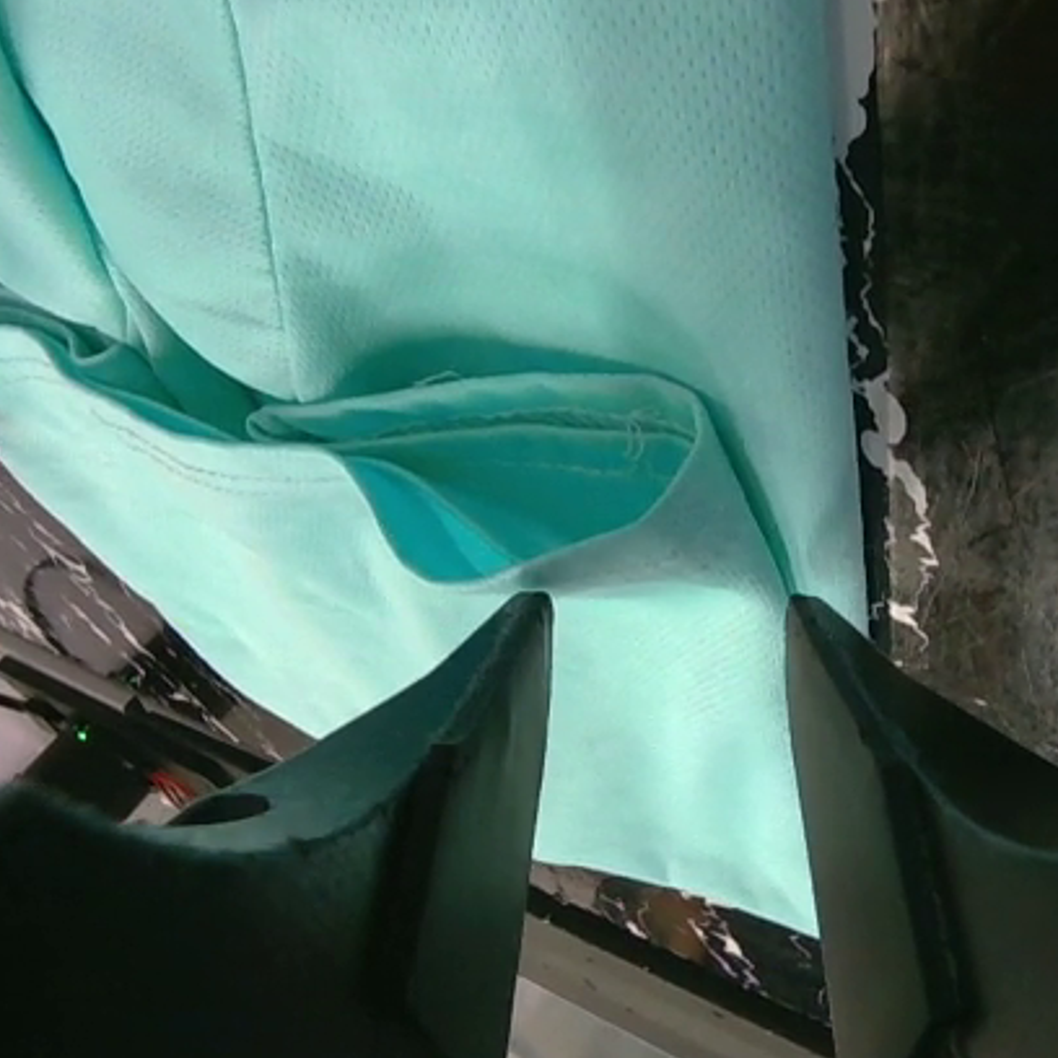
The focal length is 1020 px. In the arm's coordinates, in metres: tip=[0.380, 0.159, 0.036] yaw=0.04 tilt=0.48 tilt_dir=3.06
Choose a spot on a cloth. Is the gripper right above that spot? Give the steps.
Cloth: at (359, 206)
Spot straight below the gripper: (687, 579)
Gap right in the picture ≈ -0.058 m
Gap up in the picture ≈ 0.043 m
Picture right, in the arm's axes = (cos(yaw), sin(yaw)) = (cos(0.04), sin(0.04)) = (0.999, 0.040)
Picture up, in the arm's axes = (-sin(yaw), cos(yaw)) = (-0.040, 0.999)
Move = gap right × picture right + gap up × picture up = -0.058 × (0.999, 0.040) + 0.043 × (-0.040, 0.999) = (-0.060, 0.041) m
New position = tip + move = (0.380, 0.159) + (-0.060, 0.041) = (0.320, 0.200) m
Length of the move = √((-0.060)² + 0.041²) = 0.073 m
Lined up (within 0.02 m)? 0.073 ≥ 0.02, so no
